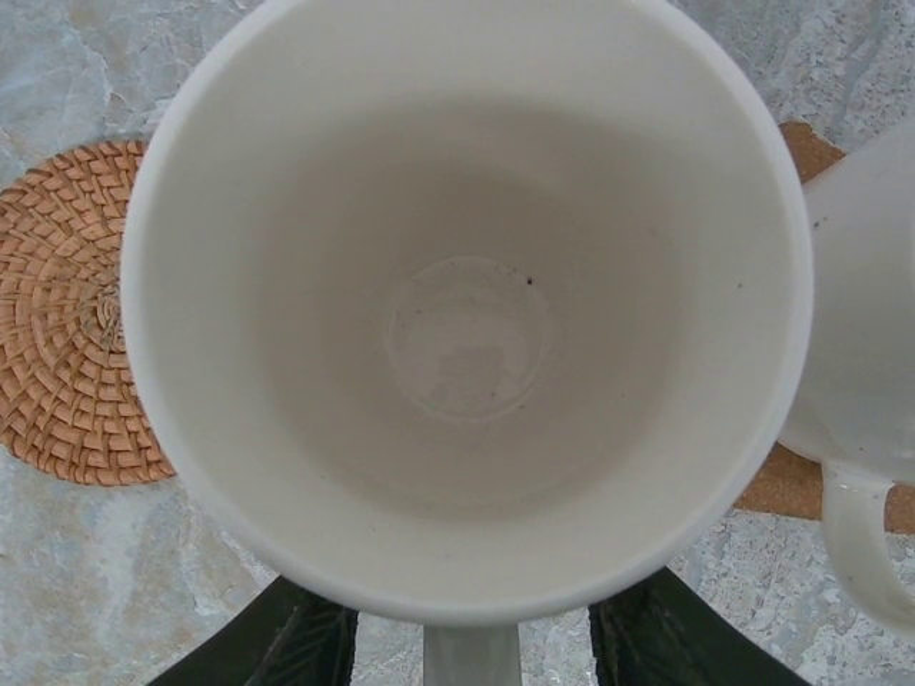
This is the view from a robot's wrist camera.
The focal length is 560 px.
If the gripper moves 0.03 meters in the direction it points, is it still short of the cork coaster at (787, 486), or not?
yes
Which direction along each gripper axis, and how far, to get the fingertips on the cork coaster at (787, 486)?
0.092 meters to the right, 0.036 meters down, 0.058 meters forward
